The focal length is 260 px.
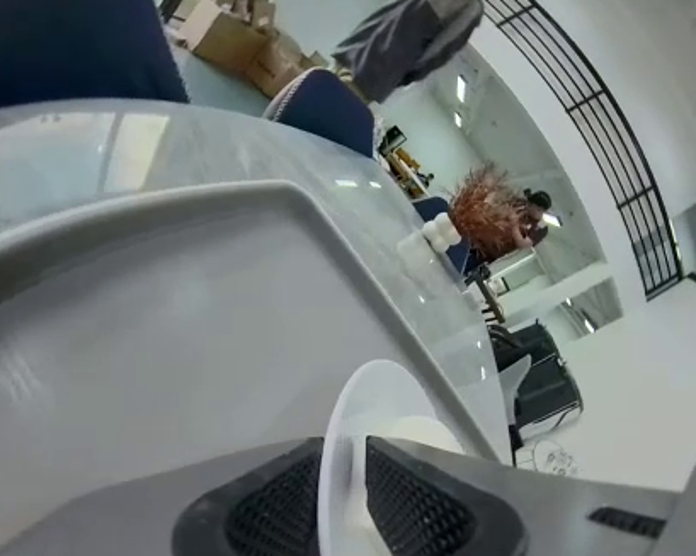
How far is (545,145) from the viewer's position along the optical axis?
2754 millimetres

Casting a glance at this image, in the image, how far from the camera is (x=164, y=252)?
99 mm

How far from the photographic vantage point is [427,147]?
4.928m

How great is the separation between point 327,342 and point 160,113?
21.8cm

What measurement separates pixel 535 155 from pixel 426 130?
7.726ft

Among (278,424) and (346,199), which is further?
(346,199)

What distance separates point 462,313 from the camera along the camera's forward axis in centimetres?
50.9

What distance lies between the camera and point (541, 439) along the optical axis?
6.609 ft

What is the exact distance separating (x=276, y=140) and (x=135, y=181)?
20.0 cm

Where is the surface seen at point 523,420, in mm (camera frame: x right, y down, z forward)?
(1848, 1448, 2129)

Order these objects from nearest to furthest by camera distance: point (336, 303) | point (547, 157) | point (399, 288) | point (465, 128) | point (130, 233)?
point (130, 233)
point (336, 303)
point (399, 288)
point (547, 157)
point (465, 128)

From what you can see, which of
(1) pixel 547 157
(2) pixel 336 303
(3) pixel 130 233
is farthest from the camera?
(1) pixel 547 157

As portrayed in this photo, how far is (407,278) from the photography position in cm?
35.8

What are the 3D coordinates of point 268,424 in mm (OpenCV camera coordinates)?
(-34, 61, 95)

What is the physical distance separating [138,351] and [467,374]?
39.0cm

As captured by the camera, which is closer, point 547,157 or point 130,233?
point 130,233

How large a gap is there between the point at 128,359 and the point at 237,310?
5.3cm

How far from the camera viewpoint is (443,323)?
14.73 inches

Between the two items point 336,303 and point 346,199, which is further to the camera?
point 346,199

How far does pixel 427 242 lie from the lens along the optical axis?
631 millimetres

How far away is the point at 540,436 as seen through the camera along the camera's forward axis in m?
2.055

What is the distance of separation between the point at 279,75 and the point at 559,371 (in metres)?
4.362

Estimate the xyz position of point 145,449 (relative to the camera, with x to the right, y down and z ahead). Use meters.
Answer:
(-0.065, 0.053, 0.058)
